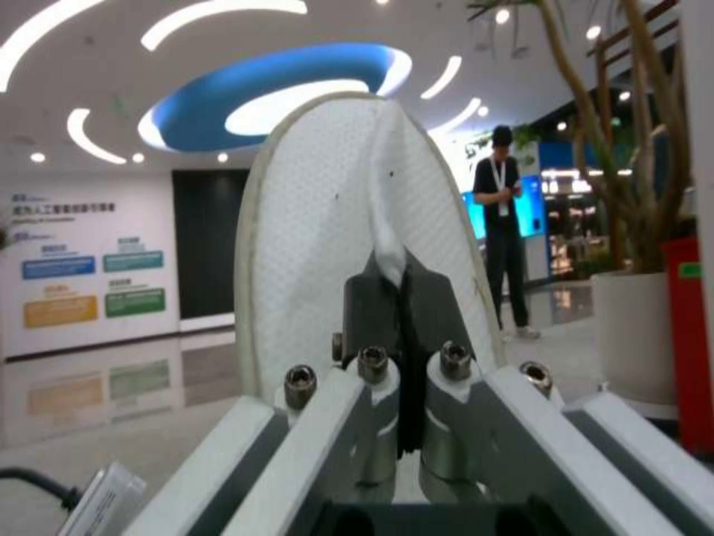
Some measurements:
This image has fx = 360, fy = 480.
> The point at [625, 374] closer than 200 centimeters to the lens? (Y/N)
Y.
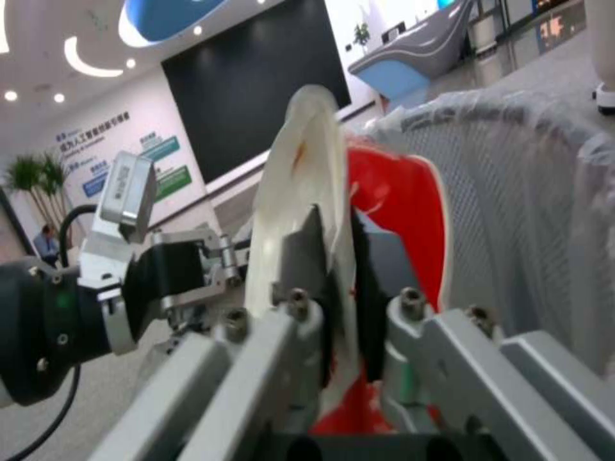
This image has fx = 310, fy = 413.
> The point at [81, 349] closer than 8 centimeters to the lens? (Y/N)
N.
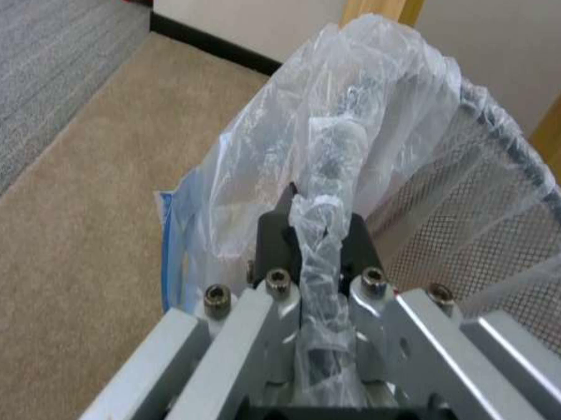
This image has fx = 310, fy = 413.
> The point at [53, 80] closer than 200 centimeters to the lens? (Y/N)
Y.
